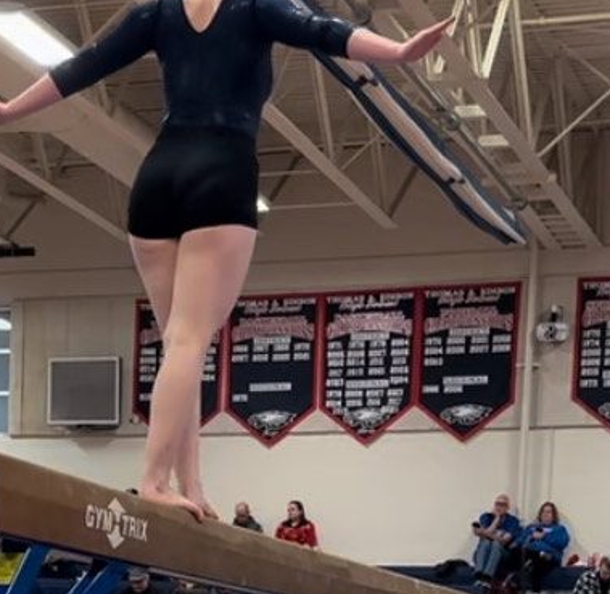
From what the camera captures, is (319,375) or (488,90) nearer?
(488,90)

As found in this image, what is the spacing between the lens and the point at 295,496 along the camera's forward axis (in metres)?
23.8

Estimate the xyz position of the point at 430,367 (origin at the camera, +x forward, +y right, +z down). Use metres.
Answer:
(23.38, 1.63, 0.92)

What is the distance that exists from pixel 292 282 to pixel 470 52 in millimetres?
8208

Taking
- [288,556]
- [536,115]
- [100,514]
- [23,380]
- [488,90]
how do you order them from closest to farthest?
[100,514] → [288,556] → [488,90] → [536,115] → [23,380]

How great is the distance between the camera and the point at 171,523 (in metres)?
5.08

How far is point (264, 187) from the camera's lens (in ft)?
81.1

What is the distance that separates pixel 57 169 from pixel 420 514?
6788 millimetres

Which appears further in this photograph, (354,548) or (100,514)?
(354,548)

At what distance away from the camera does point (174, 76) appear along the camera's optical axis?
542 centimetres

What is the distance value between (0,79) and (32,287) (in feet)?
29.5

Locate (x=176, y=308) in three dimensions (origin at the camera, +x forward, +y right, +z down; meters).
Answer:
(5.29, -0.38, 0.03)

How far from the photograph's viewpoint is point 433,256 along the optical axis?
2367 centimetres

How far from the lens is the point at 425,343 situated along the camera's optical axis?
2347 cm

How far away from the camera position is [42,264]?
2528 cm

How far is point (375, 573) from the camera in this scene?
675cm

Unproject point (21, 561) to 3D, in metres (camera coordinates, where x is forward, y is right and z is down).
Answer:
(4.58, -0.73, 0.68)

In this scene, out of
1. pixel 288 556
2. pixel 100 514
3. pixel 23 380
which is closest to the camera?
pixel 100 514

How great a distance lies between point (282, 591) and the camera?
5.90 m

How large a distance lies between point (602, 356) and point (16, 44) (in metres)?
9.94

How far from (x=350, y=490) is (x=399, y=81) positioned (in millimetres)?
6686

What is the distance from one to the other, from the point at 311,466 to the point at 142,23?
18.5m

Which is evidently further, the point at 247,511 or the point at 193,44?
the point at 247,511
